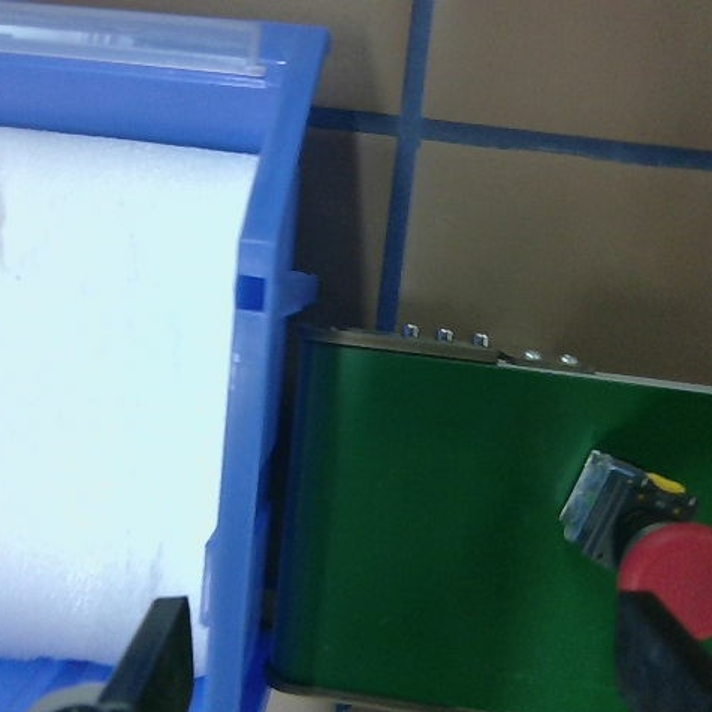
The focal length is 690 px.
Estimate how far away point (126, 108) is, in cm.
29.7
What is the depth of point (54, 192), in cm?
31.8
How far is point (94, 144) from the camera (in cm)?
31.5
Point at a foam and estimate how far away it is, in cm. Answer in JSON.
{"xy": [81, 253], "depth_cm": 32.0}
